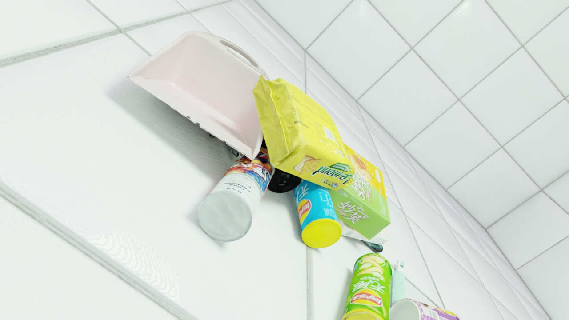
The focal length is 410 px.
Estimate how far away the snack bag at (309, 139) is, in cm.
73.4
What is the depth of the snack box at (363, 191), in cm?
93.0
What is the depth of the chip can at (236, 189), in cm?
61.9
